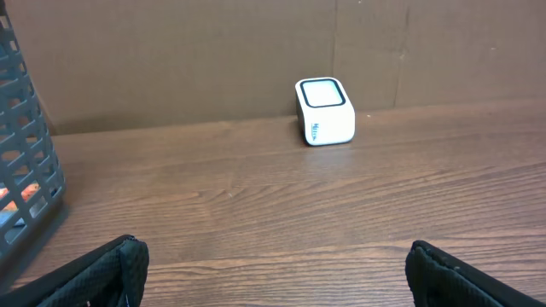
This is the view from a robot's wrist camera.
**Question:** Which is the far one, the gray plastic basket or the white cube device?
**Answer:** The white cube device

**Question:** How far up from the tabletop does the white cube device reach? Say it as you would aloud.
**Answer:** Nine centimetres

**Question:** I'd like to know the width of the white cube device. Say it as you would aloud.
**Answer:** Nine centimetres

